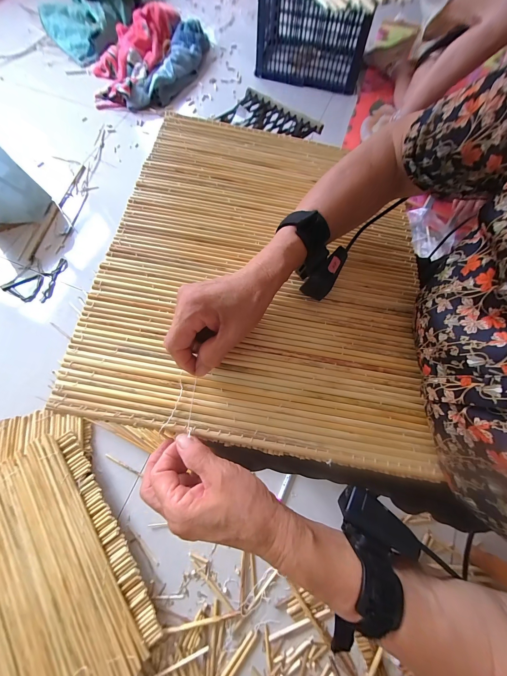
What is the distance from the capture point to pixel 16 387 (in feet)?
2.44

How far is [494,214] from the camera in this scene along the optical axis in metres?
0.20

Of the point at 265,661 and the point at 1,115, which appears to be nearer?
the point at 265,661

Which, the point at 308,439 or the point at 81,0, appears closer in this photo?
the point at 308,439

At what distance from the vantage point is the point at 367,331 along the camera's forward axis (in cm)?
32.5

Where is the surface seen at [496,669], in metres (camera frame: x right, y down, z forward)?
(0.178, 0.244, 0.191)

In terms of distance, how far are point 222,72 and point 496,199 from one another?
1602 millimetres

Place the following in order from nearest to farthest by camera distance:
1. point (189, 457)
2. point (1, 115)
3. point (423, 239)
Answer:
point (189, 457), point (423, 239), point (1, 115)

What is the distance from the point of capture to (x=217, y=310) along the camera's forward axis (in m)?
0.23

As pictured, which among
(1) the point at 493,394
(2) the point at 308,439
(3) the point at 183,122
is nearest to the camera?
(1) the point at 493,394

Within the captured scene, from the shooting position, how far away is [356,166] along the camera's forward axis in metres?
0.29

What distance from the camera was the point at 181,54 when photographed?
116.7 centimetres

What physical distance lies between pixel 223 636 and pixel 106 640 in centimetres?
24.0

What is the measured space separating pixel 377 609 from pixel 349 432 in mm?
133

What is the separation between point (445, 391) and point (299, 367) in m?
0.14

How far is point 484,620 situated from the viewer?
208 millimetres

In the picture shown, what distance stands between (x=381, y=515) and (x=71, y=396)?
1.078 ft

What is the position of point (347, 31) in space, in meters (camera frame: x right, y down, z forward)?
(0.489, -1.592, 1.353)

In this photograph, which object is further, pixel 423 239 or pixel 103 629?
pixel 423 239

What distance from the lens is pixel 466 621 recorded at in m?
0.21

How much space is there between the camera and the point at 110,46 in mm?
1122

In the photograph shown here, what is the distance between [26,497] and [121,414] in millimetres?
609

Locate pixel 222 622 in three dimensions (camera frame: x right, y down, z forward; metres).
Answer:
(-0.067, 0.629, 0.575)
